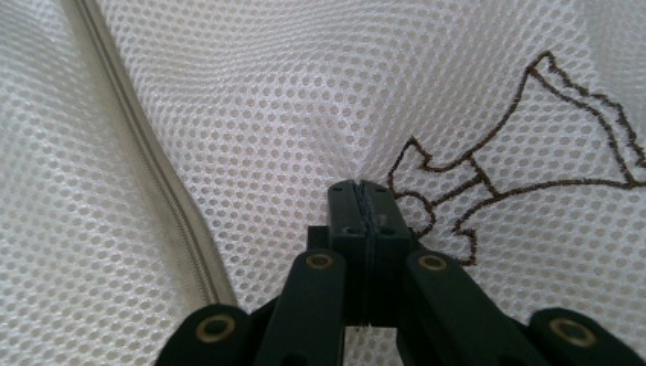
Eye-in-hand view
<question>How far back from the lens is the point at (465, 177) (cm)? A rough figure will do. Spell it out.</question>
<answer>Thirteen centimetres.</answer>
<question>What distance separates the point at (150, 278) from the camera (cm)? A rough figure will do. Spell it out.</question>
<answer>Fourteen centimetres.</answer>
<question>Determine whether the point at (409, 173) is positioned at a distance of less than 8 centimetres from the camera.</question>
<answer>No.</answer>
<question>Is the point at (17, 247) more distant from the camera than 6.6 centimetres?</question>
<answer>Yes.</answer>
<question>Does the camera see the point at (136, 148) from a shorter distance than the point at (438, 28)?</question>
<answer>No.</answer>
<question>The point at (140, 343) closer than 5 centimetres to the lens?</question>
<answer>No.</answer>
